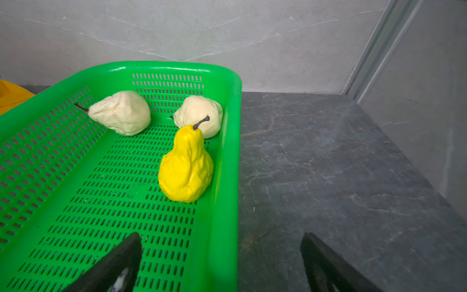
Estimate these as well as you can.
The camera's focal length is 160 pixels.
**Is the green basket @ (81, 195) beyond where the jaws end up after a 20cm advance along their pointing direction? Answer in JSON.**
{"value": false}

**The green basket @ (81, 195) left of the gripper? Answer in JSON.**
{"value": true}

